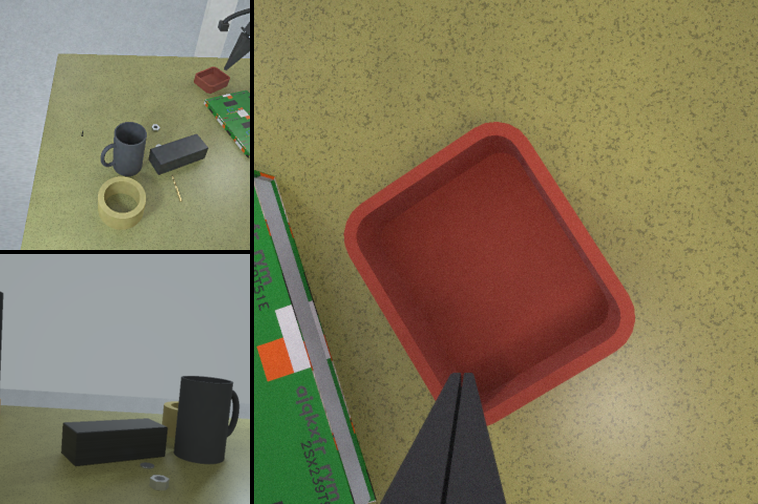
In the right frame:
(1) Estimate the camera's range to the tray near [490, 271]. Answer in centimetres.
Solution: 17.4 cm
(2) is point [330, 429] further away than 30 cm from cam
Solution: nope
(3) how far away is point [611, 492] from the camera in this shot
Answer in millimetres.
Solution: 172 mm
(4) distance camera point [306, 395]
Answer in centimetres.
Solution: 16.5 cm
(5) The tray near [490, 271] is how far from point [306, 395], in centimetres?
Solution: 9.0 cm
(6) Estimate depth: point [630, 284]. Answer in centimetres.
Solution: 17.3 cm
